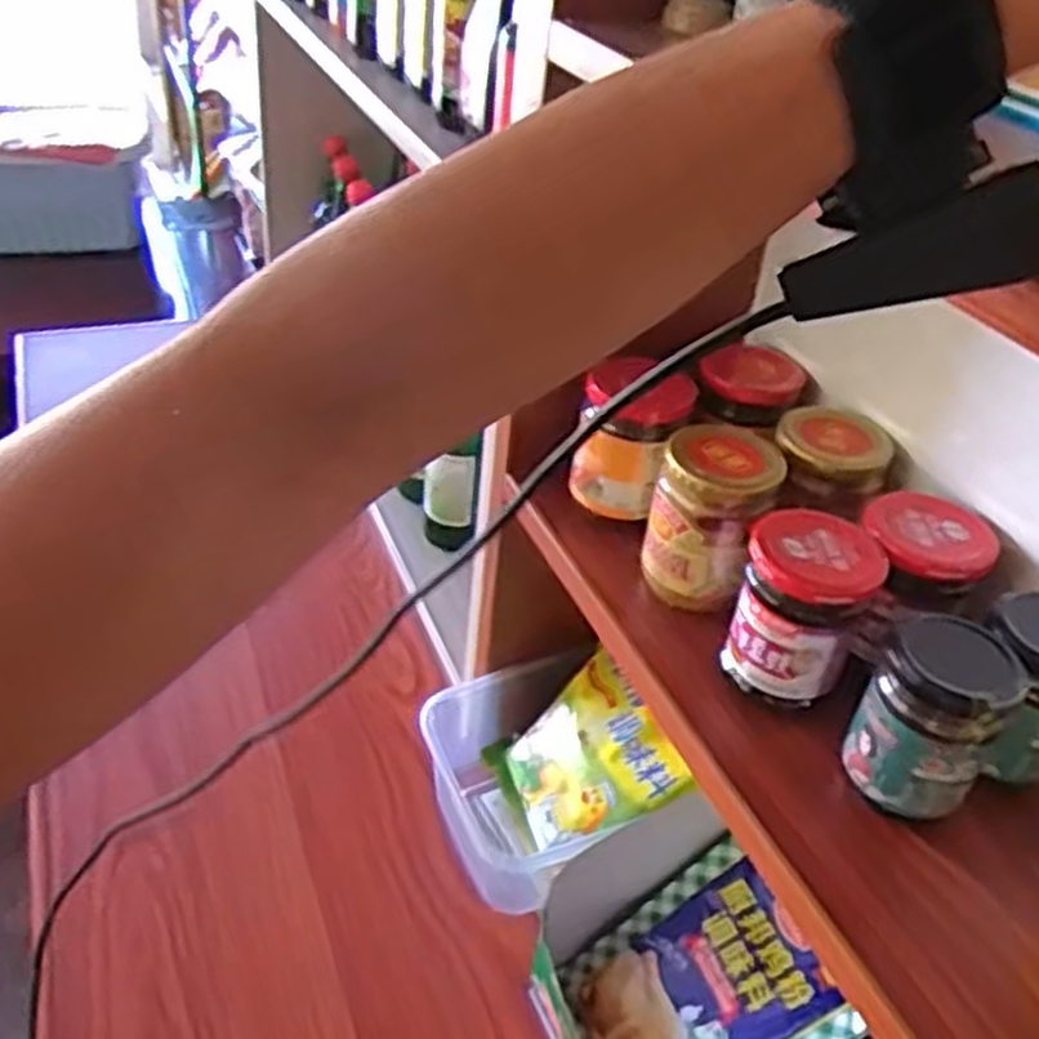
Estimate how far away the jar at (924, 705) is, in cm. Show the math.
Opposite edges: (982, 626), (872, 803)
Real span: about 9.6 cm
Apparent span = sqrt((982 - 872)^2 + (803 - 626)^2) = 208 px
Focal length: about 1000 px
Distance from the camera = focal length * real span / apparent span = 1000 * 9.6 / 208 = 46.2 cm
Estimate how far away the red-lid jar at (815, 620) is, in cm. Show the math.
Opposite edges: (830, 514), (779, 703)
Real span: about 10.0 cm
Apparent span = sqrt((830 - 779)^2 + (703 - 514)^2) = 196 px
Distance from the camera = focal length * real span / apparent span = 1000 * 10.0 / 196 = 51.0 cm
